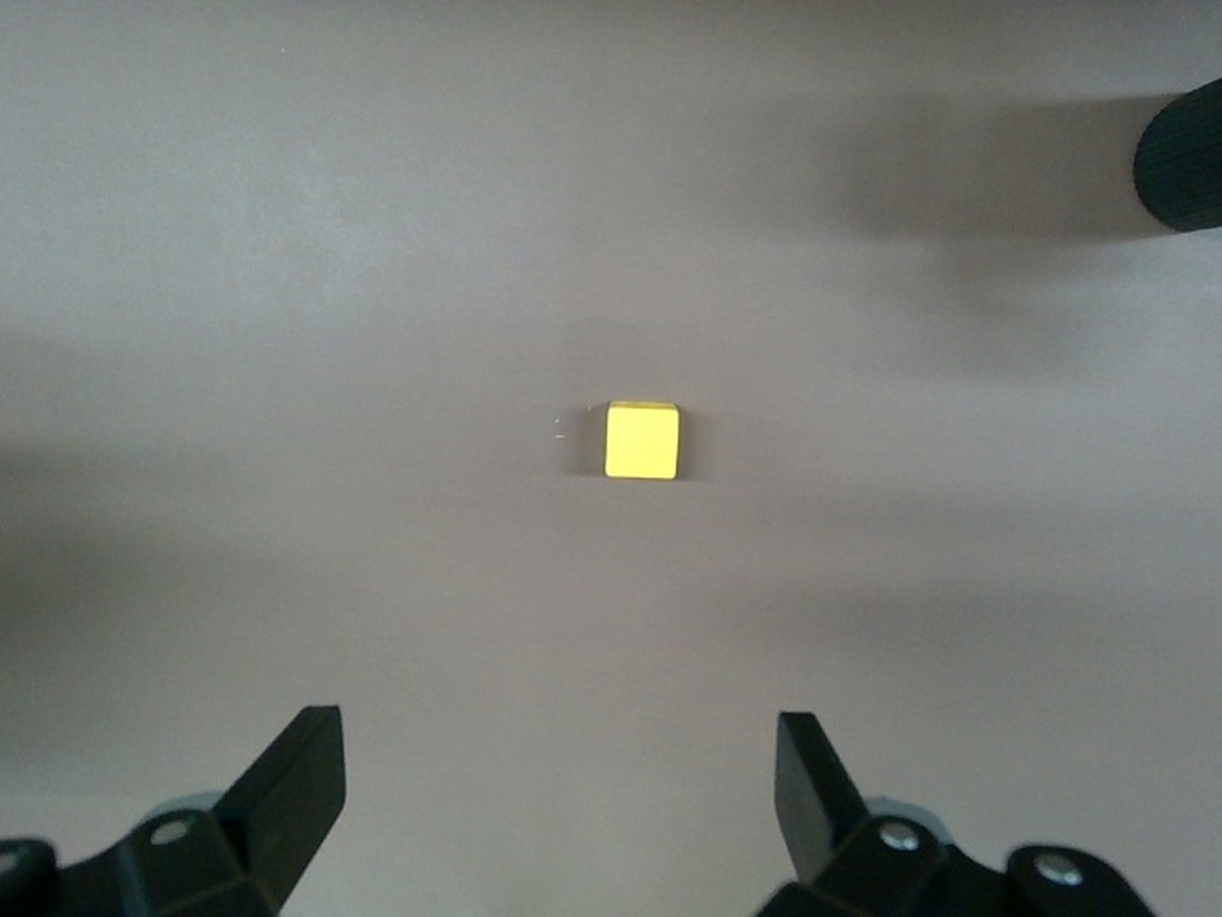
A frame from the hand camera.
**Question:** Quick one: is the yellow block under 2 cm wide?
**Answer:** no

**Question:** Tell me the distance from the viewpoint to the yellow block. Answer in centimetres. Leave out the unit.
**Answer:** 50.7

